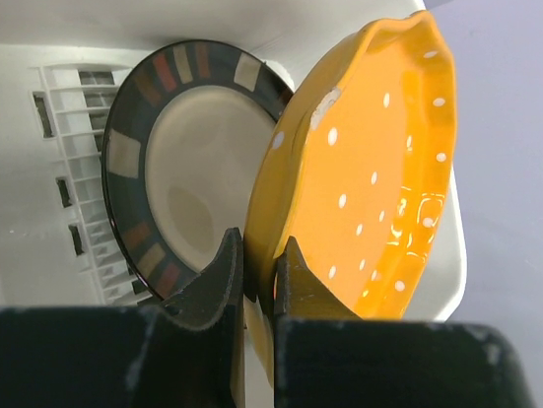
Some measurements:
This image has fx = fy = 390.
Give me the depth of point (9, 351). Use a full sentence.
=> Seen from the camera, point (9, 351) lies at a depth of 3.3 centimeters.
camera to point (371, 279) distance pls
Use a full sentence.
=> The distance from the camera to point (371, 279) is 24.7 centimeters.
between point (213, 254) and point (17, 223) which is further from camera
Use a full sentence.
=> For point (213, 254) versus point (17, 223), the deeper object is point (213, 254).
